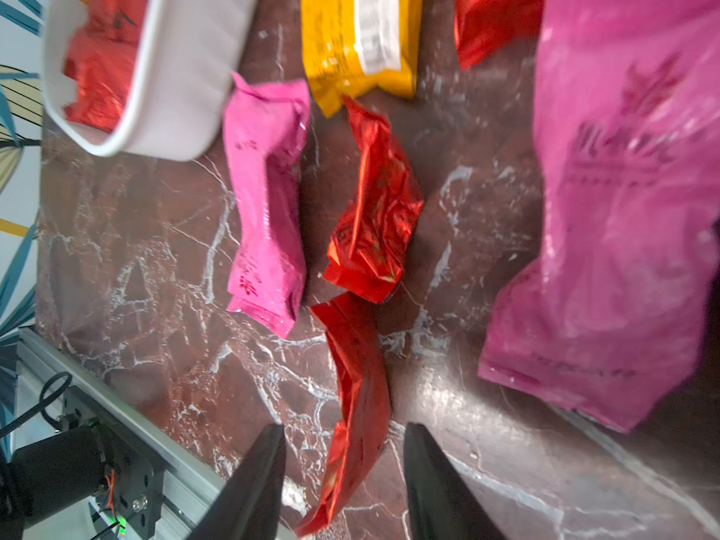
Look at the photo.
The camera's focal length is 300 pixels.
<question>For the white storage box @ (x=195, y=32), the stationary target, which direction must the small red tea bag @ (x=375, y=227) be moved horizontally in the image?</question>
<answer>Left.</answer>
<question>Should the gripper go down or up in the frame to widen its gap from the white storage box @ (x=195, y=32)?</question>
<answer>Down.</answer>
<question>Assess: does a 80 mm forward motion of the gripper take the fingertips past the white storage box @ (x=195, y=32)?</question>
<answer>No.</answer>
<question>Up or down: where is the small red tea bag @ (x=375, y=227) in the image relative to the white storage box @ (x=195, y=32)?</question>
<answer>Down.</answer>
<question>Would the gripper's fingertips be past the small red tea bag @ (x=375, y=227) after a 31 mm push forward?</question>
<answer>No.</answer>
